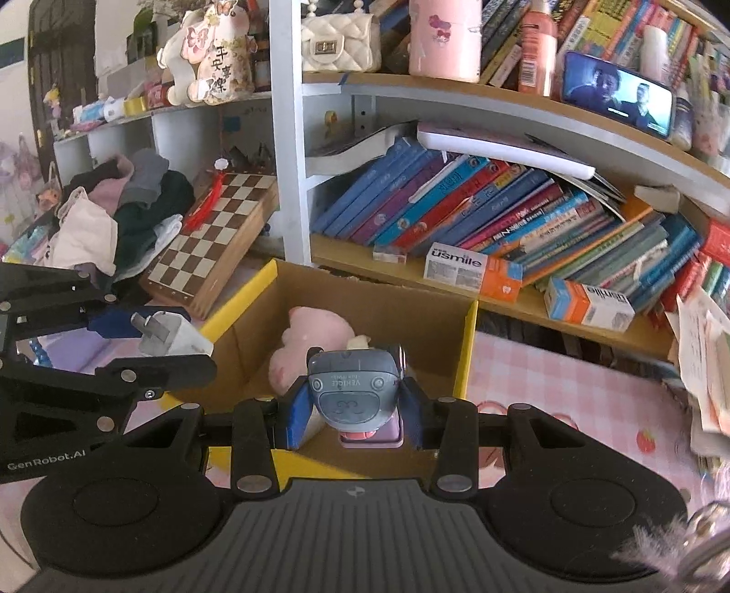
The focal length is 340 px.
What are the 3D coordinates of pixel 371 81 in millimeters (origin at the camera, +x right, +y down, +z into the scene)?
(24, -278, 361)

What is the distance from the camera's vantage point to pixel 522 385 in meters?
0.389

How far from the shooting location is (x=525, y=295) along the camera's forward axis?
18.78 inches

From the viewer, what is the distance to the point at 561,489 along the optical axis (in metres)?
0.046

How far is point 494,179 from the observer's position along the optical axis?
1.423ft

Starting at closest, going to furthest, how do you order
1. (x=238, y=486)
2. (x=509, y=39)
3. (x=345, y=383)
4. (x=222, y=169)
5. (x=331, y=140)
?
(x=238, y=486)
(x=345, y=383)
(x=509, y=39)
(x=222, y=169)
(x=331, y=140)

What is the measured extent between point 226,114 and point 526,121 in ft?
2.400

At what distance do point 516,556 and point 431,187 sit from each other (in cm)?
50.0

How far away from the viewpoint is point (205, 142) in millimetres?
751

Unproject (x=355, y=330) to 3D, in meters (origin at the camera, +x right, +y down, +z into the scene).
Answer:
(0.003, 0.032, 0.404)

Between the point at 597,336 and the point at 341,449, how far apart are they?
39.4cm

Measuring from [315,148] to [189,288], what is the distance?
0.303 m

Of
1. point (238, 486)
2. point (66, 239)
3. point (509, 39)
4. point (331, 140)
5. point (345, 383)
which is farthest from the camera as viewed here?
point (331, 140)

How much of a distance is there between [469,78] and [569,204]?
221 mm

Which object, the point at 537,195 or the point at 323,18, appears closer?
the point at 323,18

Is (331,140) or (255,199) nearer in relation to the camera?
(255,199)

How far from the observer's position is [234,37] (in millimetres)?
392

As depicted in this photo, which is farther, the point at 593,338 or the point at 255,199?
the point at 255,199

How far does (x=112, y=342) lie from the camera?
0.434 metres

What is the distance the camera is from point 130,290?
489 mm

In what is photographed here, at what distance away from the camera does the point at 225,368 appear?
34.0 cm

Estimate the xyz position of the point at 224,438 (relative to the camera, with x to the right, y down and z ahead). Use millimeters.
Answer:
(-36, 38, 86)

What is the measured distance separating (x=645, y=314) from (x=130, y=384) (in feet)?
2.189
